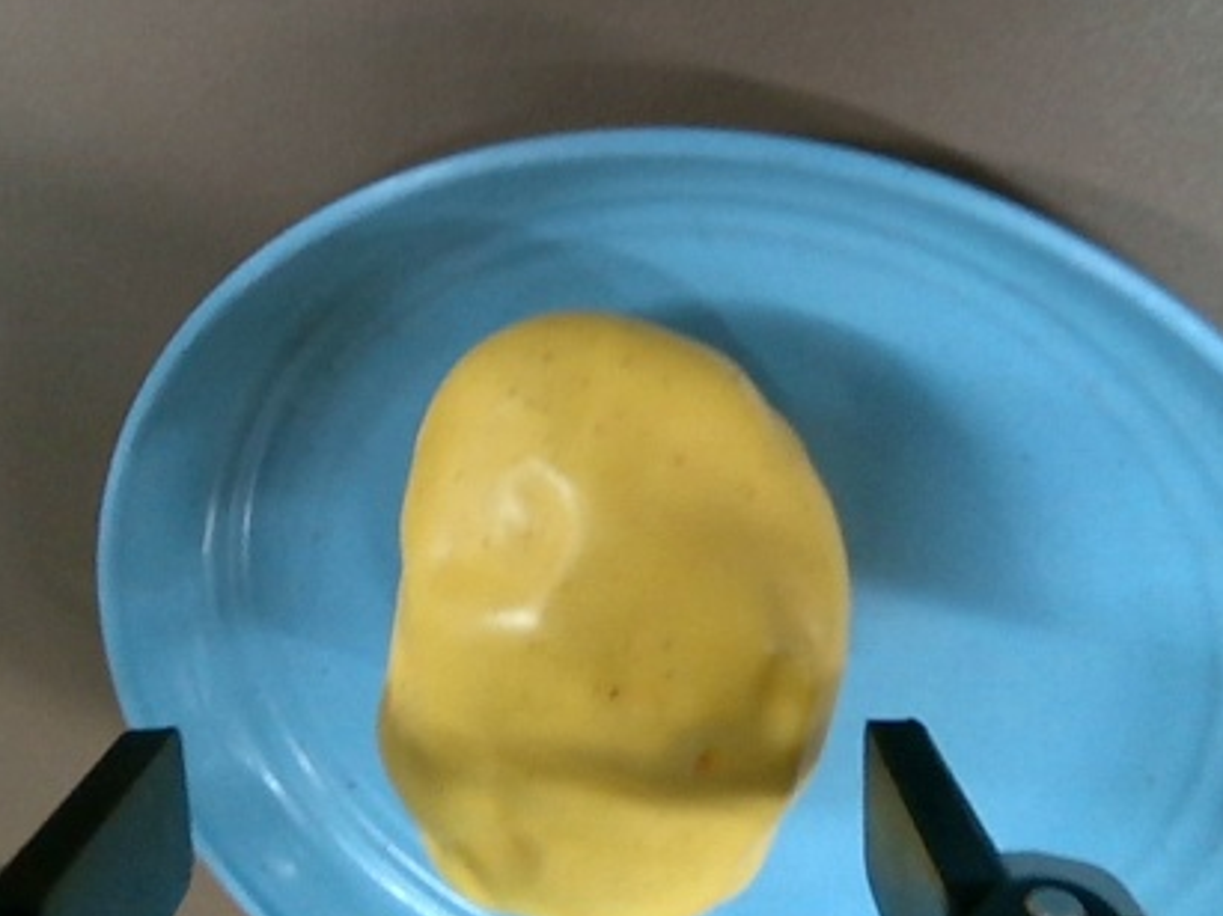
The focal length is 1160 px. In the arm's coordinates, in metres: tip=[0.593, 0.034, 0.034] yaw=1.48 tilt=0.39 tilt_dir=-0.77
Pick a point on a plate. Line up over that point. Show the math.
Plate: pixel (1126, 590)
Going straight down, the gripper lands at: (526, 744)
Gap right in the picture ≈ 0.082 m
Gap up in the picture ≈ 0.018 m
Picture right, in the arm's axes = (cos(yaw), sin(yaw)) = (cos(1.48), sin(1.48)) = (0.091, 0.996)
Picture up, in the arm's axes = (-sin(yaw), cos(yaw)) = (-0.996, 0.091)
Move = gap right × picture right + gap up × picture up = 0.082 × (0.091, 0.996) + 0.018 × (-0.996, 0.091) = (-0.010, 0.083) m
New position = tip + move = (0.593, 0.034) + (-0.010, 0.083) = (0.583, 0.117) m
Length of the move = √((-0.010)² + 0.083²) = 0.084 m
Lined up already (within 0.02 m)? 0.084 ≥ 0.02, so no
